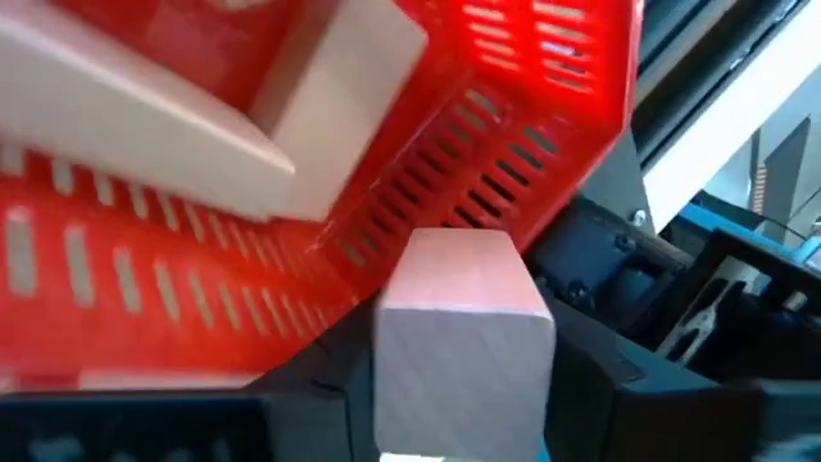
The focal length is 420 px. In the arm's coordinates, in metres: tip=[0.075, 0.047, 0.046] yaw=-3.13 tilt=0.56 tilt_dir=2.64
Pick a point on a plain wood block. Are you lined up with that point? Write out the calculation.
Plain wood block: pixel (462, 315)
Where the gripper would land: (362, 188)
Gap right in the image ≈ -0.016 m (as if seen from straight overhead; perspective puts the point's pixel right of the landing spot)
Gap up in the image ≈ 0.024 m (as if seen from straight overhead; perspective puts the point's pixel below the landing spot)
Image right, in the arm's axes = (cos(yaw), sin(yaw)) = (cos(-3.13), sin(-3.13)) = (-1.000, -0.012)
Image up, in the arm's axes = (-sin(yaw), cos(yaw)) = (0.012, -1.000)
Move = gap right × image right + gap up × image up = -0.016 × (-1.000, -0.012) + 0.024 × (0.012, -1.000) = (0.016, -0.024) m
New position = tip + move = (0.075, 0.047) + (0.016, -0.024) = (0.091, 0.023) m
Distance to move = √(0.016² + (-0.024)²) = 0.029 m
Lined up (within 0.02 m)? 0.029 ≥ 0.02, so no
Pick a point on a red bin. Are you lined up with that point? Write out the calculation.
Red bin: pixel (386, 143)
Where the gripper would land: (362, 188)
Gap right in the image ≈ 0.011 m
Gap up in the image ≈ 0.016 m
Image right, in the arm's axes = (cos(yaw), sin(yaw)) = (cos(-3.13), sin(-3.13)) = (-1.000, -0.012)
Image up, in the arm's axes = (-sin(yaw), cos(yaw)) = (0.012, -1.000)
Move = gap right × image right + gap up × image up = 0.011 × (-1.000, -0.012) + 0.016 × (0.012, -1.000) = (-0.011, -0.016) m
New position = tip + move = (0.075, 0.047) + (-0.011, -0.016) = (0.064, 0.031) m
Distance to move = √((-0.011)² + (-0.016)²) = 0.019 m
Lined up (within 0.02 m)? 0.019 < 0.02, so yes
